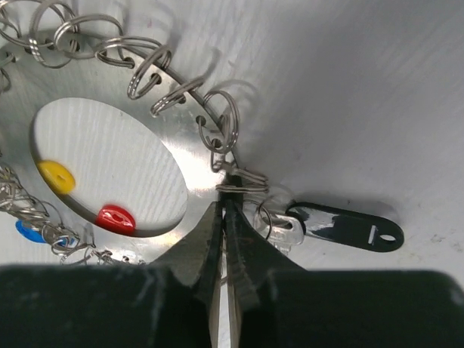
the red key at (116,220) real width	0.9 in
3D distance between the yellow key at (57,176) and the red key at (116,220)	1.6 in
